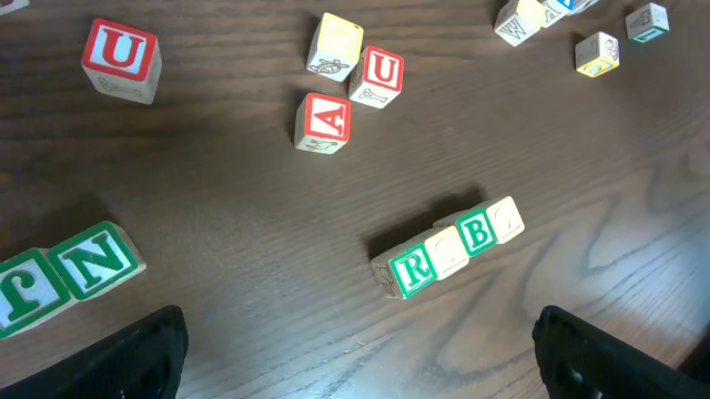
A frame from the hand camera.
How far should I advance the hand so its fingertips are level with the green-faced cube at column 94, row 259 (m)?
0.072 metres
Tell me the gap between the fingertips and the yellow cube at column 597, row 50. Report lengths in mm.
414 millimetres
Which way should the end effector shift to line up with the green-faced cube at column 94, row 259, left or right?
left
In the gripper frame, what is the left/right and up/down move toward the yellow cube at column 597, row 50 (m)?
right: 0.247 metres, then up: 0.049 metres
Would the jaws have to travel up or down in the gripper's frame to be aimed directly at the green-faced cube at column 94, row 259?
down
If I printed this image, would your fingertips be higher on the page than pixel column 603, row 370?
yes
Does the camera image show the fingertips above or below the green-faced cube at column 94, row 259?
below
